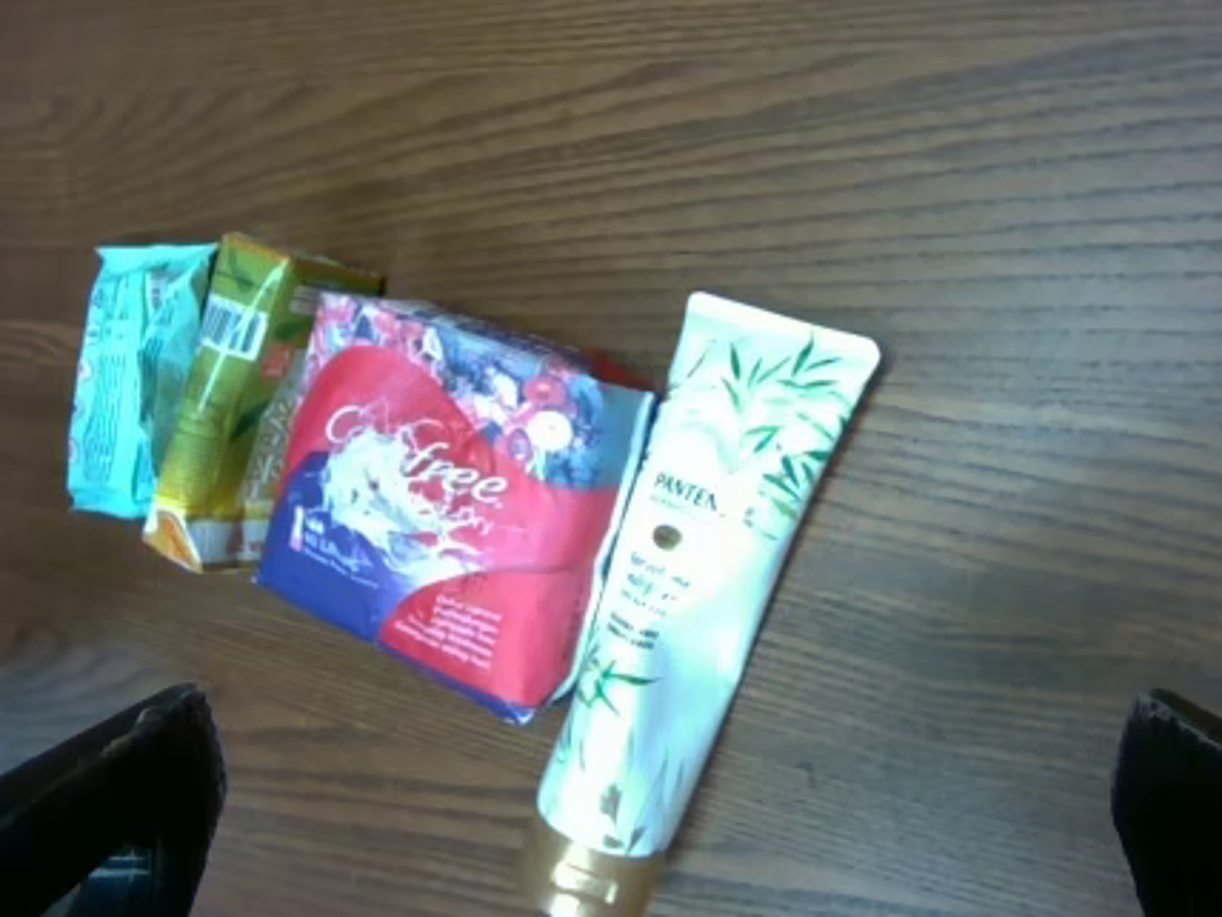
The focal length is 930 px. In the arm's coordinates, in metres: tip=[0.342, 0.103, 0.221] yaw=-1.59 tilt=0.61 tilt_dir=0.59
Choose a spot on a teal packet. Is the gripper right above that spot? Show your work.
Teal packet: at (141, 335)
Spot straight below the gripper: (923, 546)
Offset right in the image ~ -0.349 m
Offset up in the image ~ 0.085 m
Image right, in the arm's axes = (cos(yaw), sin(yaw)) = (cos(-1.59), sin(-1.59)) = (-0.019, -1.000)
Image up, in the arm's axes = (-sin(yaw), cos(yaw)) = (1.000, -0.019)
Move = offset right * image right + offset up * image up = -0.349 * (-0.019, -1.000) + 0.085 * (1.000, -0.019) = (0.092, 0.347) m
Goal = tip + move = (0.342, 0.103) + (0.092, 0.347) = (0.434, 0.450) m
Length of the move = sqrt(0.092**2 + 0.347**2) = 0.359 m
Lined up (within 0.02 m)? 0.359 >= 0.02, so no
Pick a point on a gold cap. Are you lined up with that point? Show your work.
Gold cap: at (586, 872)
Spot straight below the gripper: (923, 546)
Offset right in the image ~ -0.100 m
Offset up in the image ~ -0.104 m
Image right, in the arm's axes = (cos(yaw), sin(yaw)) = (cos(-1.59), sin(-1.59)) = (-0.019, -1.000)
Image up, in the arm's axes = (-sin(yaw), cos(yaw)) = (1.000, -0.019)
Move = offset right * image right + offset up * image up = -0.100 * (-0.019, -1.000) + (-0.104) * (1.000, -0.019) = (-0.102, 0.102) m
Goal = tip + move = (0.342, 0.103) + (-0.102, 0.102) = (0.240, 0.205) m
Length of the move = sqrt((-0.102)**2 + 0.102**2) = 0.144 m
Lined up (within 0.02 m)? 0.144 >= 0.02, so no
